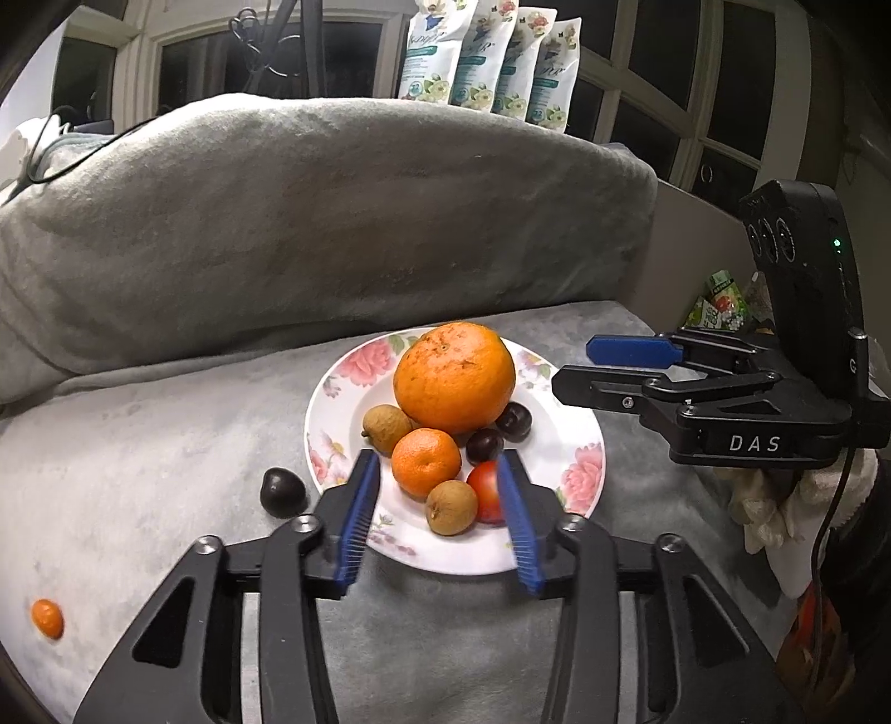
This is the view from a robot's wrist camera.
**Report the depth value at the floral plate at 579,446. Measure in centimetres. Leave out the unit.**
19.8

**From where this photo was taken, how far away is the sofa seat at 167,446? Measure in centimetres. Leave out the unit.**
17.5

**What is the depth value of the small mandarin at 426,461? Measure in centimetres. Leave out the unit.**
16.8

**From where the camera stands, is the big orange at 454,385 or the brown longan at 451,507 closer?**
brown longan

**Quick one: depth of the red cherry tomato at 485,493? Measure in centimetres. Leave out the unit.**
16.4

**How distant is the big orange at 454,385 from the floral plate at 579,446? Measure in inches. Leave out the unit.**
3.6

